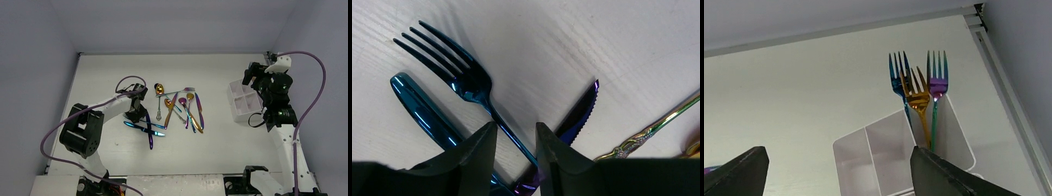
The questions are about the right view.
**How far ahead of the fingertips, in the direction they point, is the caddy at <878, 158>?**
0.158 m

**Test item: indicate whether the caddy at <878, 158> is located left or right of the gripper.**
Right

